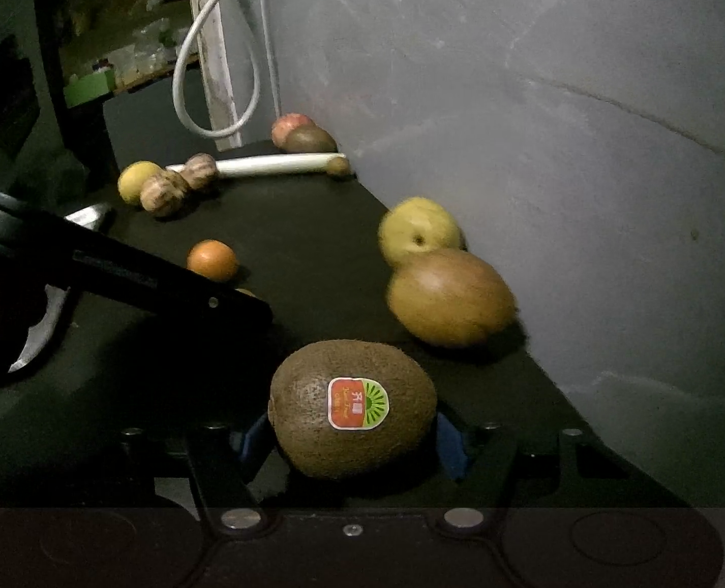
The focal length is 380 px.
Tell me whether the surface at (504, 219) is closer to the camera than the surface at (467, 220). Yes.
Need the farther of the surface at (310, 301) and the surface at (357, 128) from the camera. The surface at (357, 128).
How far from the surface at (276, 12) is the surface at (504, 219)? About 634 millimetres.
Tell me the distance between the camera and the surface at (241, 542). About 46 millimetres.
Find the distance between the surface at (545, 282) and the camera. About 189 millimetres.
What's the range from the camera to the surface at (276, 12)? About 549 millimetres.
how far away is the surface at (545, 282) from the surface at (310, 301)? About 150 millimetres.
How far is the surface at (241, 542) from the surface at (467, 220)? About 235 millimetres.
